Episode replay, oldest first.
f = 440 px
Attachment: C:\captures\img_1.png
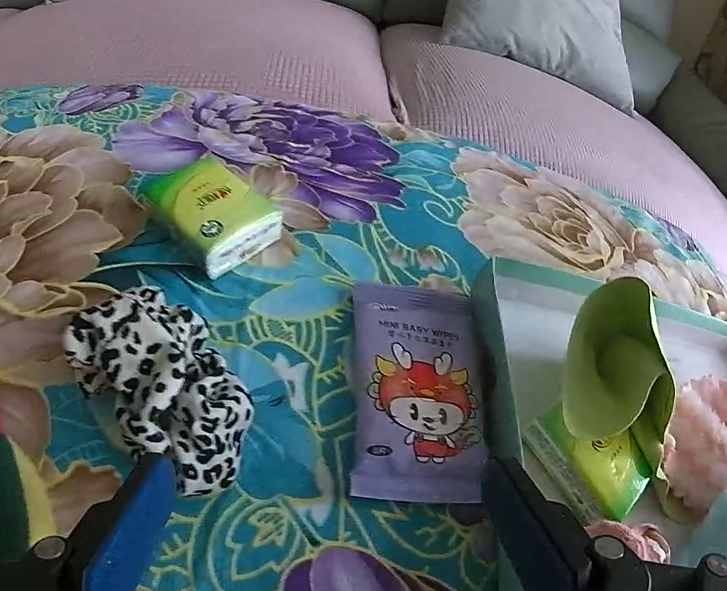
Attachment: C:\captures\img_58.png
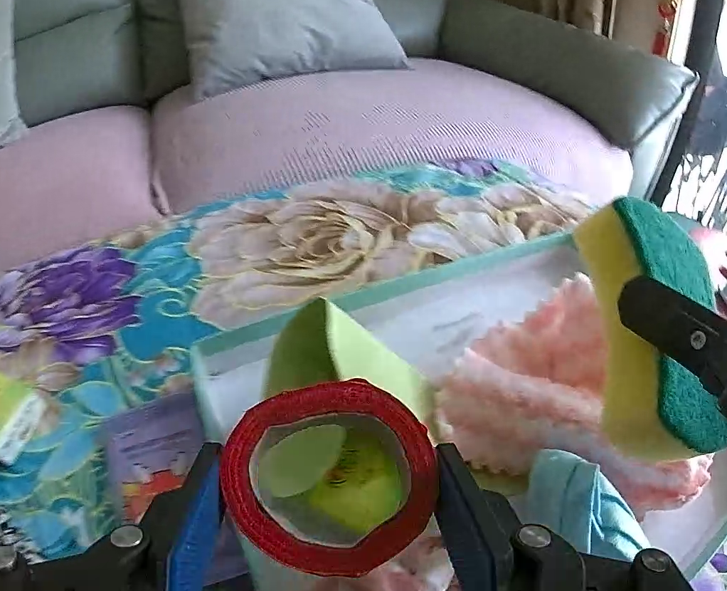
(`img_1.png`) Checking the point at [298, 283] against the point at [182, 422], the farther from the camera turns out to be the point at [298, 283].
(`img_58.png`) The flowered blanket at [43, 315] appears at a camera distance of 0.26 metres.
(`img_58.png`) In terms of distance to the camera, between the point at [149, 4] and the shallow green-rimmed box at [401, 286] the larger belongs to the point at [149, 4].
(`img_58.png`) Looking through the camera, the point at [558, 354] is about 0.22 metres away.
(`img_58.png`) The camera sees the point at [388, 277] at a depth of 0.31 metres.
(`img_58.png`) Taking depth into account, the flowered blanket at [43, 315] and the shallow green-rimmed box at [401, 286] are 0.26 metres apart.
